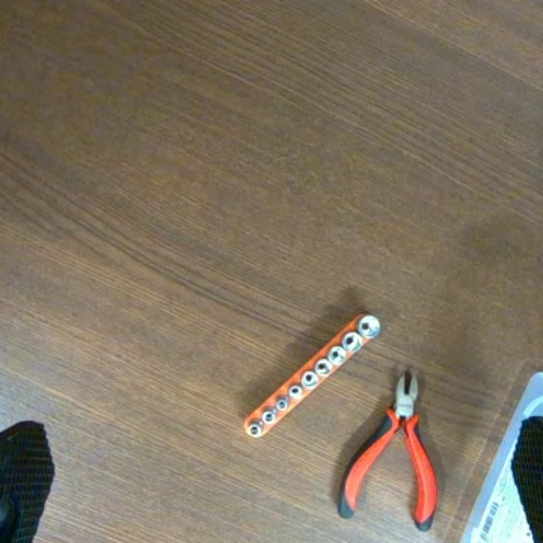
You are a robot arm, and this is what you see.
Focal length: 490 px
Sideways distance, fingertips to the orange bit holder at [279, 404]? Left by 0.2 inches.
Does the pliers appear on the left or right relative to the tool tip? Right.
